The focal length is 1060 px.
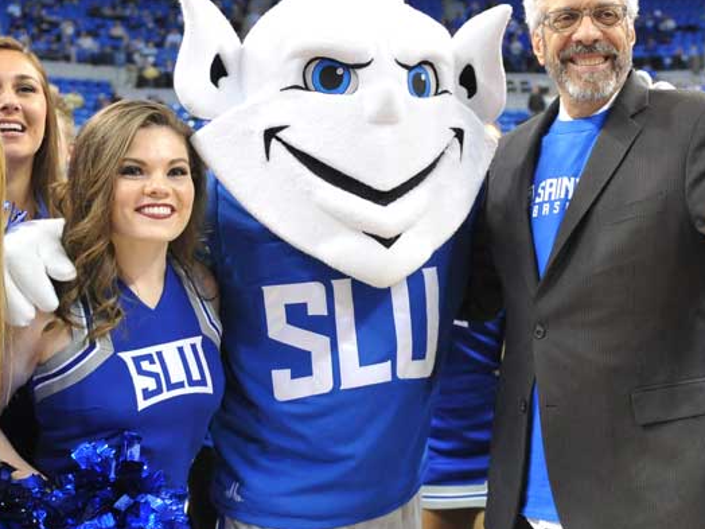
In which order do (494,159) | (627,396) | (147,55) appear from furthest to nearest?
1. (147,55)
2. (494,159)
3. (627,396)

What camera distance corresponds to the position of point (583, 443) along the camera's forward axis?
2.22m

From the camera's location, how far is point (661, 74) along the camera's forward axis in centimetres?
2083

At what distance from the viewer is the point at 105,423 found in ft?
7.55

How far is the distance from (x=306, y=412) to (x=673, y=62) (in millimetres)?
20218

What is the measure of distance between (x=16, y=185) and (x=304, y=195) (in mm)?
1223

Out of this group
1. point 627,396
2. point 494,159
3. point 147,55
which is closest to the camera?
point 627,396

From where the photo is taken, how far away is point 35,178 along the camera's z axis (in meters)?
3.29

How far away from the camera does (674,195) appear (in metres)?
2.19

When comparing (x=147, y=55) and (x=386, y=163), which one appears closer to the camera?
(x=386, y=163)

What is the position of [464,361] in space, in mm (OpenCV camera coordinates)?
(367, 315, 3409)

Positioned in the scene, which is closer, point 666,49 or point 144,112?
point 144,112

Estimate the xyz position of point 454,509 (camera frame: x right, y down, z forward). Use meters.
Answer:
(0.32, 0.78, 3.33)

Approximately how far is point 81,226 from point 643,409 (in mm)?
1294

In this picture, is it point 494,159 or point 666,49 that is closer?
point 494,159

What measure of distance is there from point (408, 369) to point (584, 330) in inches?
20.1

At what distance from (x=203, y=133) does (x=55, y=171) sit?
100 centimetres

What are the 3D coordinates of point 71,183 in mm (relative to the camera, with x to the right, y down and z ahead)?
(-639, -184, 2471)

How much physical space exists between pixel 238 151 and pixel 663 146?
3.15ft

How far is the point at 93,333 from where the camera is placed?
2317 millimetres

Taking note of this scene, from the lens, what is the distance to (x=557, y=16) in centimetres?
231

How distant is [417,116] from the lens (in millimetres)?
2486

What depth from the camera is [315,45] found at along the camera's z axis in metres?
2.46
